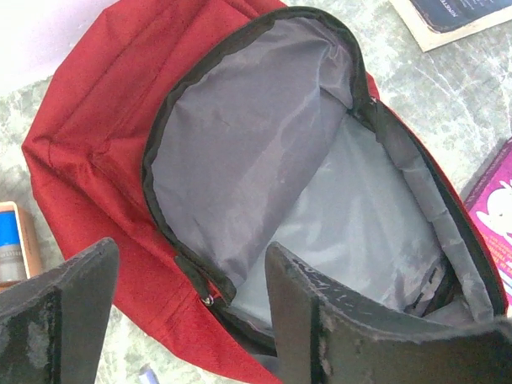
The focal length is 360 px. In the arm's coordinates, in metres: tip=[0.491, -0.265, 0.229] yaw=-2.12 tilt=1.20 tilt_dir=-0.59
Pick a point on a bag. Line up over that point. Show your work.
Bag: at (192, 298)
Where the gripper would land: (175, 286)
Gap right in the picture ≈ 0.016 m
Gap up in the picture ≈ -0.010 m
Picture right, in the arm's axes = (cos(yaw), sin(yaw)) = (cos(-2.12), sin(-2.12)) = (-0.522, -0.853)
Picture up, in the arm's axes = (-sin(yaw), cos(yaw)) = (0.853, -0.522)
Move = gap right * picture right + gap up * picture up = 0.016 * (-0.522, -0.853) + (-0.010) * (0.853, -0.522) = (-0.017, -0.008) m
Goal = tip + move = (0.491, -0.265) + (-0.017, -0.008) = (0.474, -0.273) m
Distance to move = sqrt((-0.017)^2 + (-0.008)^2) = 0.019 m
Already lined up (within 0.02 m)? 0.019 < 0.02, so yes
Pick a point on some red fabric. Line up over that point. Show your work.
Red fabric: at (150, 37)
Where the gripper would land: (175, 286)
Gap right in the picture ≈ -0.035 m
Gap up in the picture ≈ 0.240 m
Picture right, in the arm's axes = (cos(yaw), sin(yaw)) = (cos(-2.12), sin(-2.12)) = (-0.522, -0.853)
Picture up, in the arm's axes = (-sin(yaw), cos(yaw)) = (0.853, -0.522)
Move = gap right * picture right + gap up * picture up = -0.035 * (-0.522, -0.853) + 0.240 * (0.853, -0.522) = (0.223, -0.095) m
Goal = tip + move = (0.491, -0.265) + (0.223, -0.095) = (0.714, -0.360) m
Distance to move = sqrt(0.223^2 + (-0.095)^2) = 0.242 m
Already lined up (within 0.02 m)? 0.242 >= 0.02, so no
